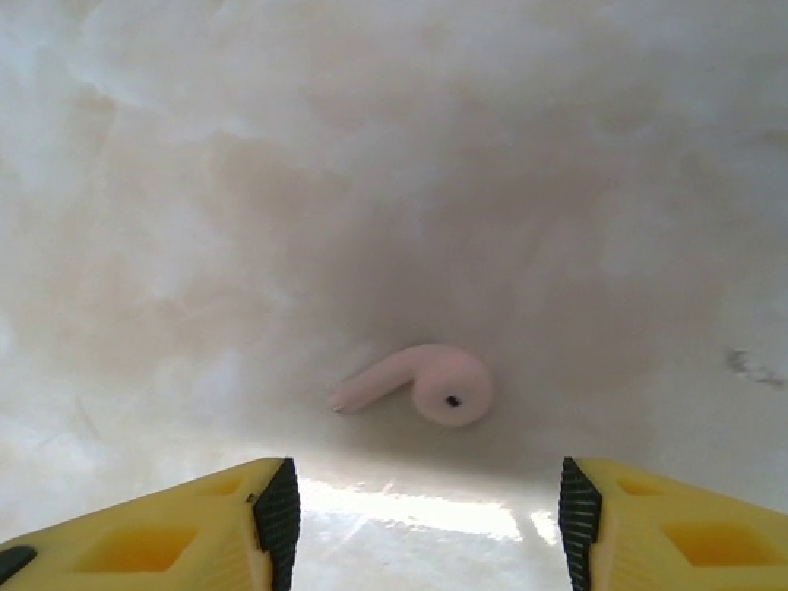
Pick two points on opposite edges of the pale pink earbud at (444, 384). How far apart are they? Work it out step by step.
Actual size ≈ 2.8 cm
Endpoints: (359, 374), (493, 391)
Size in pixels = sqrt((493 - 359)^2 + (391 - 374)^2) = 135 px
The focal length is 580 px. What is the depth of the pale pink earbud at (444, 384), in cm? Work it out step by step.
Distance = focal length * actual size / size in pixels = 580 * 2.8 / 135 = 12.0 cm
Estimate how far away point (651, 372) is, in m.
0.114
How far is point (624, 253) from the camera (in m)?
0.113
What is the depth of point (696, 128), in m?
0.109
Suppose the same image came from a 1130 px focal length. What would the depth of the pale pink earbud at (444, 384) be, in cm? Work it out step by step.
Distance = focal length * actual size / size in pixels = 1130 * 2.8 / 135 = 23.4 cm
